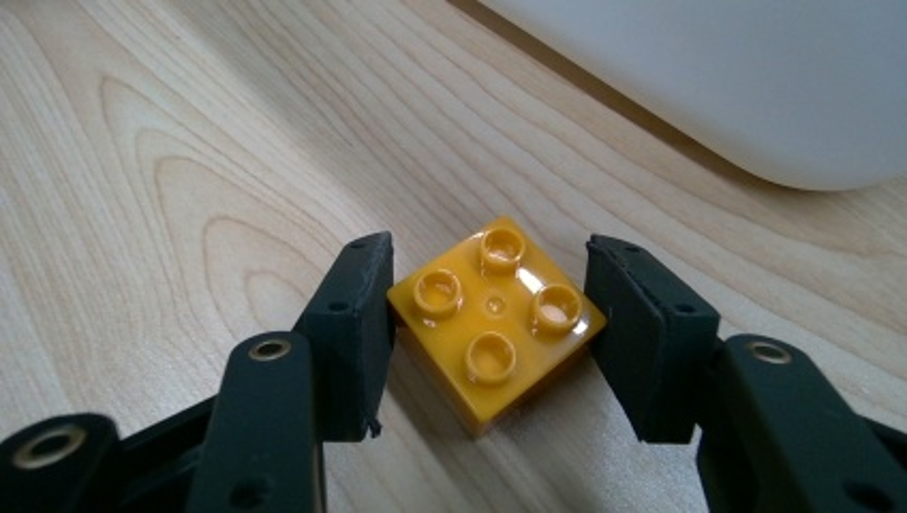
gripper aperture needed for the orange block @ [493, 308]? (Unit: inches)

1.2 inches

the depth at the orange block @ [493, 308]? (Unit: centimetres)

8.3 centimetres

